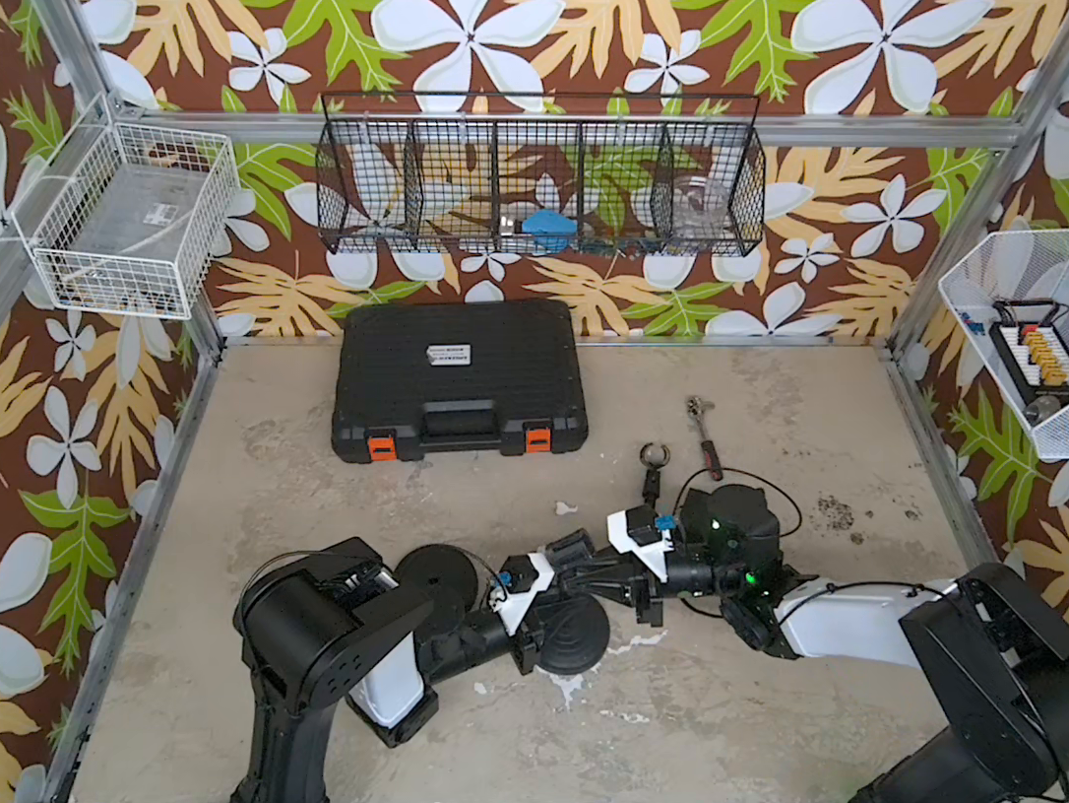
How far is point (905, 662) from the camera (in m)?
0.55
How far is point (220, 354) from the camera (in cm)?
124.8
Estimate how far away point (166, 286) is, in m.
0.79
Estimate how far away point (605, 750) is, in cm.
82.9
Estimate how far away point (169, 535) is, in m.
1.01
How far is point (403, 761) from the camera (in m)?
0.82
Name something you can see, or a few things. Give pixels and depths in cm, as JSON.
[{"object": "black plastic tool case", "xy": [412, 377], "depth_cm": 108.7}, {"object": "blue object in basket", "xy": [552, 231], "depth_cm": 96.5}]
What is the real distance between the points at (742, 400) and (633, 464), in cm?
22.9
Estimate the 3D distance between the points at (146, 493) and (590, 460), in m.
0.67
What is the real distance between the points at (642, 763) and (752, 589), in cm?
25.4
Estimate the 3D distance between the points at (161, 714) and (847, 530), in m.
0.92
